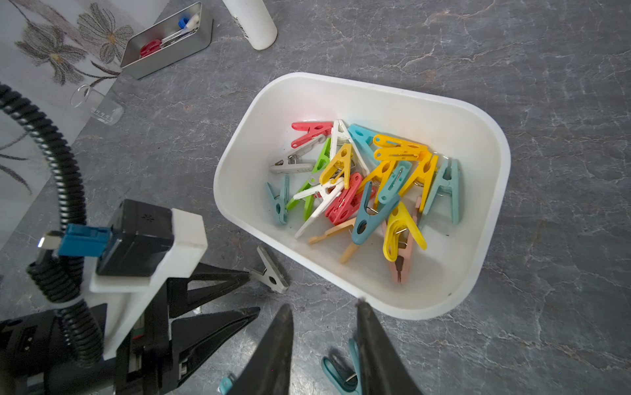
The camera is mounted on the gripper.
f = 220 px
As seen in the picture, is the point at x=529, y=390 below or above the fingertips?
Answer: Below
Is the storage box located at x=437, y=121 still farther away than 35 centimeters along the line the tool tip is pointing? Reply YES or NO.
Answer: NO
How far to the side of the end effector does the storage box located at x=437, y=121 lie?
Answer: Right: 10.3 centimeters
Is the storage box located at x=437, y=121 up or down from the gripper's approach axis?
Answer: Up
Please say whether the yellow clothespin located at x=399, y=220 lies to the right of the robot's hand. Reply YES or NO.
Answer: YES
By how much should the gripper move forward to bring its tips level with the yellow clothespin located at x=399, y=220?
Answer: About 10.9 centimeters
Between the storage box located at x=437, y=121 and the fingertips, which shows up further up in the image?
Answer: The storage box located at x=437, y=121
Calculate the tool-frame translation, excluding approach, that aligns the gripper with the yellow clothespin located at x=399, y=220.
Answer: Right: 7.1 centimeters, then down: 2.4 centimeters
